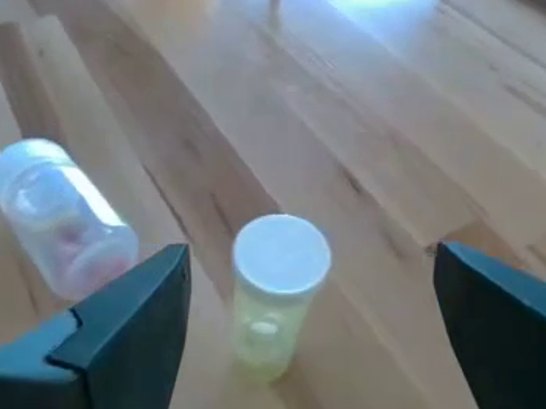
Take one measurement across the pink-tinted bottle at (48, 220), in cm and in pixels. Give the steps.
Physical size ≈ 3.3 cm
Edge pixels: (19, 241), (97, 187)
Size in pixels = √((97 - 19)² + (241 - 187)²) = 95 px
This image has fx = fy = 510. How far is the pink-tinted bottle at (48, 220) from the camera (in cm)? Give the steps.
Distance from the camera = focal length · physical size / size in pixels = 510 · 3.3 / 95 = 17.7 cm
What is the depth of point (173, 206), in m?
0.221
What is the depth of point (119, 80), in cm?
28.0
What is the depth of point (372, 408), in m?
0.170
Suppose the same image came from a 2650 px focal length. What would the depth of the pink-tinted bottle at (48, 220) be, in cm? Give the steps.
Distance from the camera = focal length · physical size / size in pixels = 2650 · 3.3 / 95 = 92.1 cm
